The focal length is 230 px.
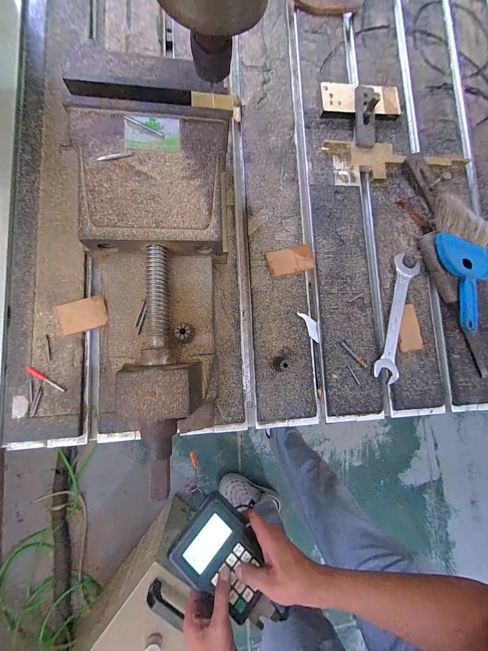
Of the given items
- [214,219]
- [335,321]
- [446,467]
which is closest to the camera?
[214,219]

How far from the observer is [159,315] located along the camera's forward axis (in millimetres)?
219

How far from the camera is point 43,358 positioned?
0.924 feet

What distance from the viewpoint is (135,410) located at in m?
0.194

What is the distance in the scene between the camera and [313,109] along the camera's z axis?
36.8 cm

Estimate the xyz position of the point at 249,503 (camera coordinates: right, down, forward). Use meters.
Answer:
(0.020, 0.702, 0.911)

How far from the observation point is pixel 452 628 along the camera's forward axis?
0.281 m

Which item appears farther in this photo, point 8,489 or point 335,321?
point 8,489

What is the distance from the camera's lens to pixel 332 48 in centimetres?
38.2

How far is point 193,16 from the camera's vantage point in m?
0.155

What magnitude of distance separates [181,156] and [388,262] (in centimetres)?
32.0

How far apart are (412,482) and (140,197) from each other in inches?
59.98

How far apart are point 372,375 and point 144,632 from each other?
107.5 cm

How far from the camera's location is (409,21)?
0.412m

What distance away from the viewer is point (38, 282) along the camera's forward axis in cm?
29.0

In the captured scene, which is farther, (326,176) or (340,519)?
(340,519)

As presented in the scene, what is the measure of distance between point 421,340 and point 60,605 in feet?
4.951

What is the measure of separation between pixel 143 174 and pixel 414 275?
15.10 inches

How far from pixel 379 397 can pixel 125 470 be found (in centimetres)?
107.2

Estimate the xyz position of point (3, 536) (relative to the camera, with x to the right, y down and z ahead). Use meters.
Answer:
(-0.933, 0.817, 0.897)

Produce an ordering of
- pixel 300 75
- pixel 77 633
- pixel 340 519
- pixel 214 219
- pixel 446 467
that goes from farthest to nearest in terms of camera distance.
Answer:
pixel 446 467 > pixel 77 633 > pixel 340 519 > pixel 300 75 > pixel 214 219

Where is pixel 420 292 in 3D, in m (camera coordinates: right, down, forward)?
(0.273, -0.050, 0.357)

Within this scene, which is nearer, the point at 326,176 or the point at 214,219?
the point at 214,219
